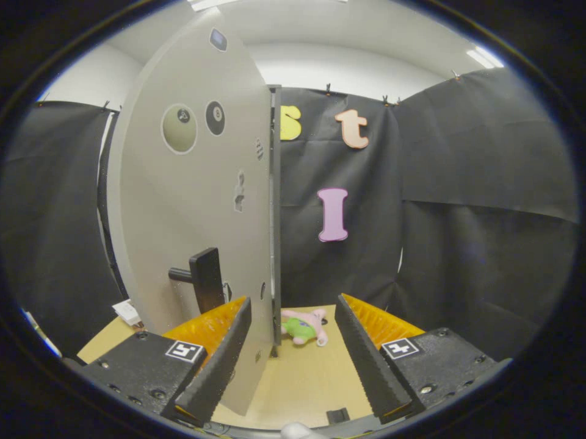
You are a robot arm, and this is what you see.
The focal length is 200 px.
How far do you reckon the surface at (360,290) is from the surface at (317,255)? About 409 mm
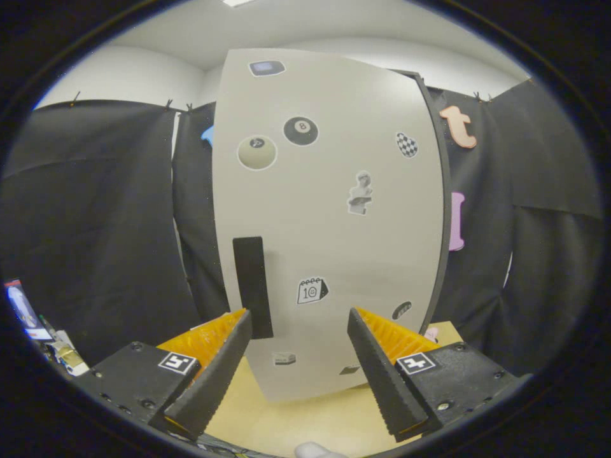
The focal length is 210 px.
How far do you reckon the shoe cabinet at (328,210) is from the surface at (259,183)? About 88 mm
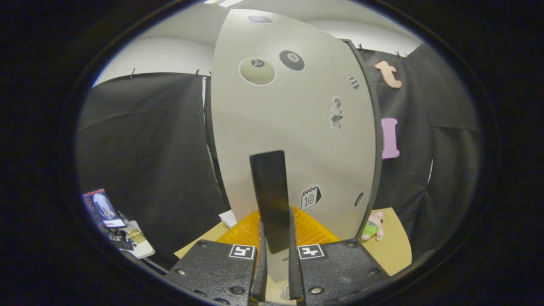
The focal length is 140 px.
How far do you reckon the surface at (328,239) is from the surface at (215,237)? About 300 mm
